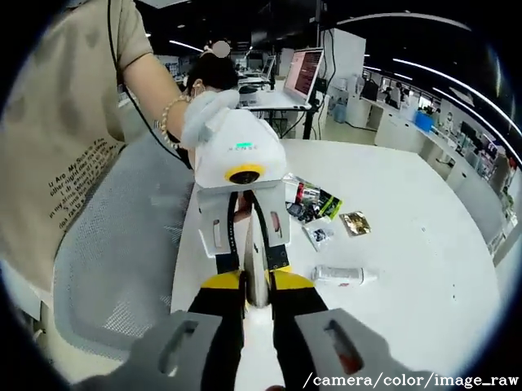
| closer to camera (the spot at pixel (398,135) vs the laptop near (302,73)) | The laptop near (302,73). |
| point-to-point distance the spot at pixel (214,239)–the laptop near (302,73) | 70.3 centimeters. |
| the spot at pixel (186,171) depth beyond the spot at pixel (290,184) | 5.9 centimeters. |
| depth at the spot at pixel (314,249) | 28.3 centimeters. |
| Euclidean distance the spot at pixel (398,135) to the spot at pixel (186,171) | 282.6 centimeters. |
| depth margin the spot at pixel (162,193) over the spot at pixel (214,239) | 17.6 centimeters. |
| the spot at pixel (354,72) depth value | 295.2 centimeters. |
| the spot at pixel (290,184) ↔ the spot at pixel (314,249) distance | 14.3 centimeters. |
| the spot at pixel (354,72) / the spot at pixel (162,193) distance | 473.5 centimeters. |
